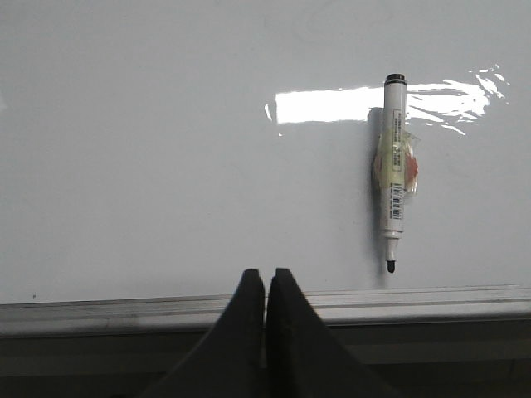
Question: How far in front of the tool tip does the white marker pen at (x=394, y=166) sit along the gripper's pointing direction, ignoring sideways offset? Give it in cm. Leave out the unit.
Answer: 16.3

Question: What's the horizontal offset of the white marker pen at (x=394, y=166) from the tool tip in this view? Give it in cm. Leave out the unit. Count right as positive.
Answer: +8.9

